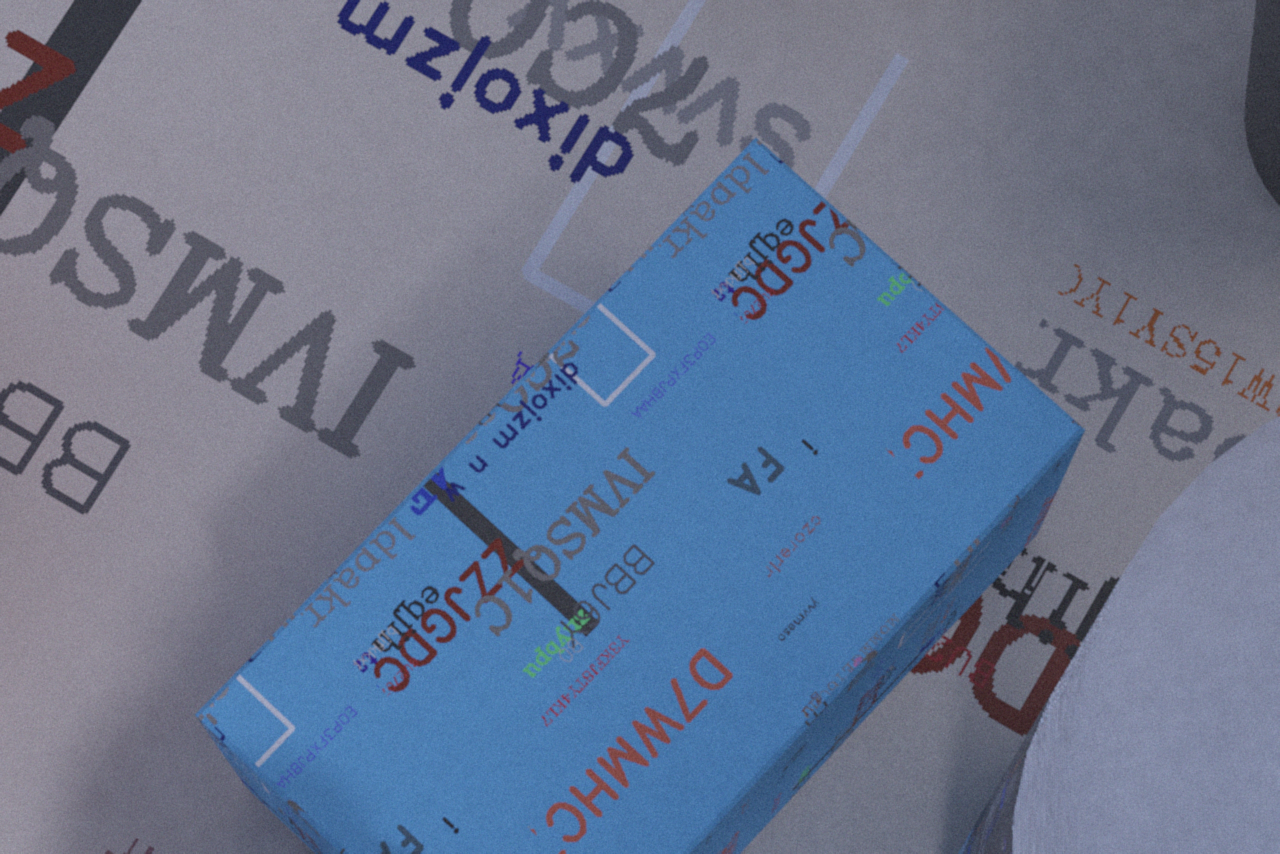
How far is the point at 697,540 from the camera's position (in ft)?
1.880

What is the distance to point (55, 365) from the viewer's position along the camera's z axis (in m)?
0.658

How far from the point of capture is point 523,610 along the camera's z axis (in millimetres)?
571

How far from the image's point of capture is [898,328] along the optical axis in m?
0.580

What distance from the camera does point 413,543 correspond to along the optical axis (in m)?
0.573

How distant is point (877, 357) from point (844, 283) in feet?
0.041

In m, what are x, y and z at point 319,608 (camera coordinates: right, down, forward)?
(-0.047, 0.027, 0.571)

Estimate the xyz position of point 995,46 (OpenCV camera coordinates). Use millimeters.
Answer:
(61, -66, 671)

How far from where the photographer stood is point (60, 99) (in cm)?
66.9

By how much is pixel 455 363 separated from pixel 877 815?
0.342ft

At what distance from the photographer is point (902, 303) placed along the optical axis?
58.1cm

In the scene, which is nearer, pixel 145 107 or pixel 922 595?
pixel 922 595

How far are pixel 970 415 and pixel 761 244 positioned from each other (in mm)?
41

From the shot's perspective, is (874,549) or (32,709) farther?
(32,709)

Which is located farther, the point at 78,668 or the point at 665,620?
the point at 78,668

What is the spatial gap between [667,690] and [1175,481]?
0.408 ft

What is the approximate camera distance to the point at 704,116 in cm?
66.8
